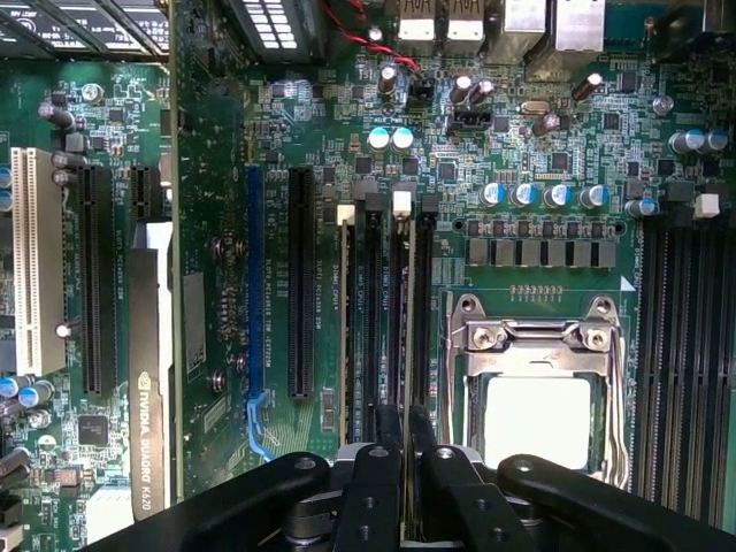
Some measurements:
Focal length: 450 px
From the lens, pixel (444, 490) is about 3.6 in away.
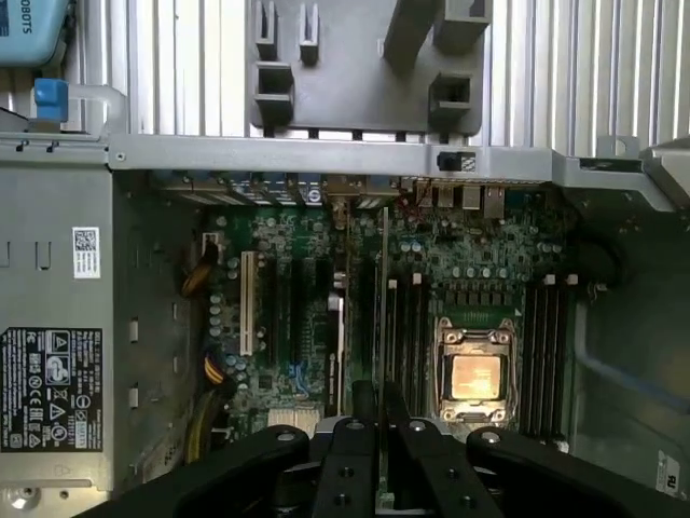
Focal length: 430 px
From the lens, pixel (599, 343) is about 13.8 in away.
